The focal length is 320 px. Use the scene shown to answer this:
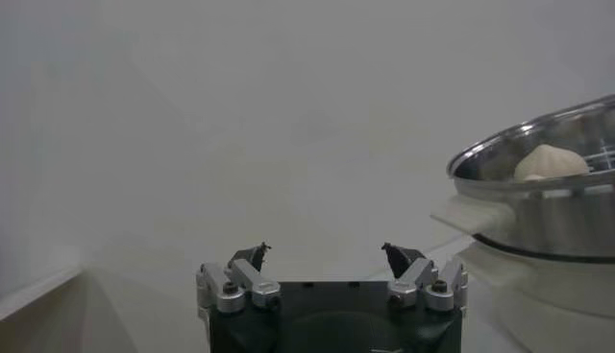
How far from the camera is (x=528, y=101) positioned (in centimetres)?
66.2

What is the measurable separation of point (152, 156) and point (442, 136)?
0.586 m

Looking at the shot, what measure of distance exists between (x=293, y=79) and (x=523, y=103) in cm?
48.7

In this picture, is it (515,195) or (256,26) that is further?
(256,26)

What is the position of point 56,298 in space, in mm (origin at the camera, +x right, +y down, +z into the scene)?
(-512, 245, 633)

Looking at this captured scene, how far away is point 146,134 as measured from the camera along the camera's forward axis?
0.604m

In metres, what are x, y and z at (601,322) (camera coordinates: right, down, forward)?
(0.250, 0.124, 0.269)

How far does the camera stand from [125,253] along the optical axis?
632mm

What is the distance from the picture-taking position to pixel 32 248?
616 mm

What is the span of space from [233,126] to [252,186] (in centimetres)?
12.4

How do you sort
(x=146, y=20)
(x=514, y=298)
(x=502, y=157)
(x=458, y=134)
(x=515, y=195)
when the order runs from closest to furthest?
(x=515, y=195) → (x=514, y=298) → (x=502, y=157) → (x=146, y=20) → (x=458, y=134)

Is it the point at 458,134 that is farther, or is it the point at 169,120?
the point at 458,134

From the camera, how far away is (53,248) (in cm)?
61.9

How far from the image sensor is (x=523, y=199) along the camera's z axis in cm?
26.6

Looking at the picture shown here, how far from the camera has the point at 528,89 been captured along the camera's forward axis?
659mm

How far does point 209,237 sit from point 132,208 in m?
0.161

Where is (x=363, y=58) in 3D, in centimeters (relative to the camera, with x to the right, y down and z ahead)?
(10.8, -23.6, 62.0)

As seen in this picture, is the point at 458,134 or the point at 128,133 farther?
the point at 458,134

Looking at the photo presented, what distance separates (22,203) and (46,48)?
0.297 m

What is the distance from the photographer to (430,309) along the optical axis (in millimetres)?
150

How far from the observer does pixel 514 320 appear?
361mm

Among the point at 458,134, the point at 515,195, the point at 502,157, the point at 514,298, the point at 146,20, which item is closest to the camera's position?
the point at 515,195

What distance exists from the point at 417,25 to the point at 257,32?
12.39 inches
